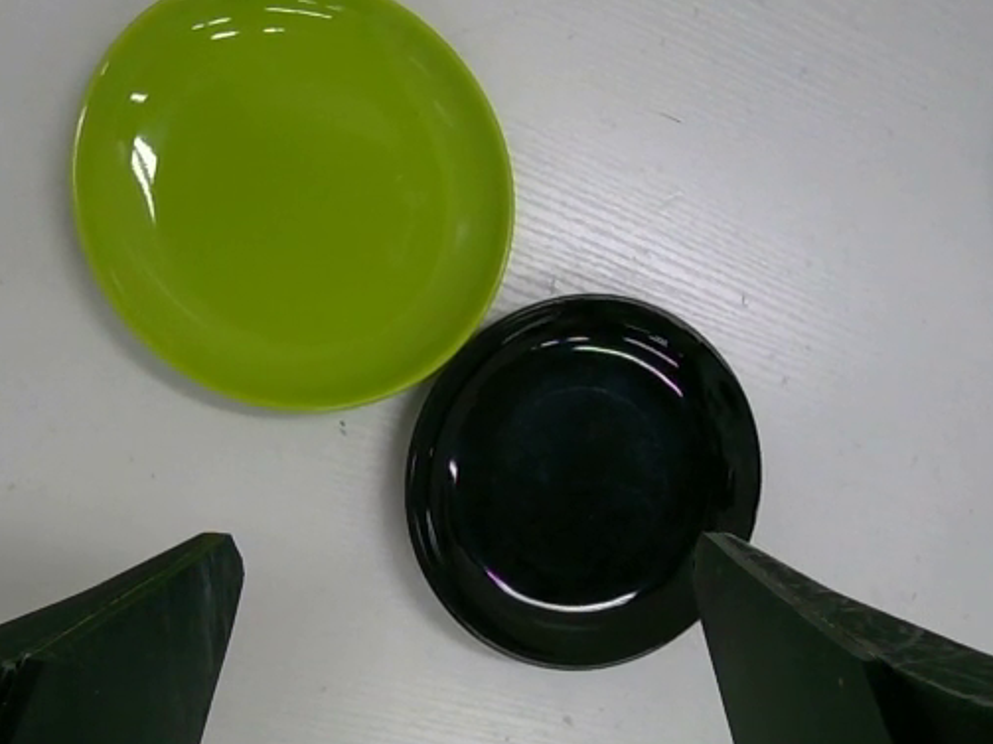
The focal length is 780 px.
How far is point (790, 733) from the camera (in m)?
0.105
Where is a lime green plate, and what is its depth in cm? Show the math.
Location: (293, 186)
Endpoints: (74, 194), (512, 194)
Span in the image = 512 - 74 = 438 px
Actual span ≈ 15.0 cm
Depth = focal length * actual span / span in the image = 780 * 15.0 / 438 = 26.7 cm
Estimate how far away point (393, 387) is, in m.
0.282
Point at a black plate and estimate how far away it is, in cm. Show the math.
Location: (587, 439)
Endpoints: (480, 638), (678, 322)
Span in the image = sqrt((678 - 480)^2 + (638 - 322)^2) = 373 px
Actual span ≈ 14.7 cm
Depth = focal length * actual span / span in the image = 780 * 14.7 / 373 = 30.7 cm
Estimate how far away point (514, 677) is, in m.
0.321
